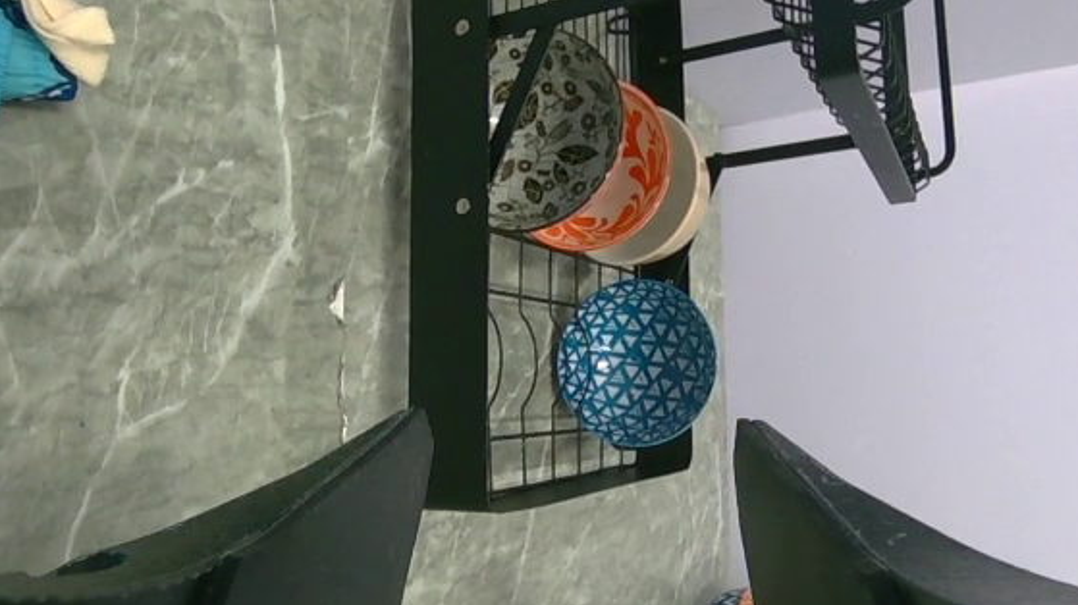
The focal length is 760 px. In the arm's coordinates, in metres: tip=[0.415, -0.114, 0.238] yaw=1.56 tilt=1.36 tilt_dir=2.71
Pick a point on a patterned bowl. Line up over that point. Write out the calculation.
Patterned bowl: at (627, 197)
Spot straight below the gripper: (5, 454)
Gap right in the picture ≈ 0.281 m
Gap up in the picture ≈ 0.184 m
Picture right, in the arm's axes = (cos(yaw), sin(yaw)) = (cos(1.56), sin(1.56)) = (0.011, 1.000)
Picture up, in the arm's axes = (-sin(yaw), cos(yaw)) = (-1.000, 0.011)
Move = gap right × picture right + gap up × picture up = 0.281 × (0.011, 1.000) + 0.184 × (-1.000, 0.011) = (-0.181, 0.283) m
Target = tip + move = (0.415, -0.114) + (-0.181, 0.283) = (0.234, 0.169) m
Length of the move = √((-0.181)² + 0.283²) = 0.336 m
Lined up before moving (within 0.02 m)? 0.336 ≥ 0.02, so no
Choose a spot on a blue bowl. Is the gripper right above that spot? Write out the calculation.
Blue bowl: at (637, 355)
Spot straight below the gripper: (5, 454)
Gap right in the picture ≈ 0.355 m
Gap up in the picture ≈ 0.096 m
Picture right, in the arm's axes = (cos(yaw), sin(yaw)) = (cos(1.56), sin(1.56)) = (0.011, 1.000)
Picture up, in the arm's axes = (-sin(yaw), cos(yaw)) = (-1.000, 0.011)
Move = gap right × picture right + gap up × picture up = 0.355 × (0.011, 1.000) + 0.096 × (-1.000, 0.011) = (-0.092, 0.356) m
Target = tip + move = (0.415, -0.114) + (-0.092, 0.356) = (0.323, 0.242) m
Length of the move = √((-0.092)² + 0.356²) = 0.368 m
Lined up (within 0.02 m)? 0.368 ≥ 0.02, so no
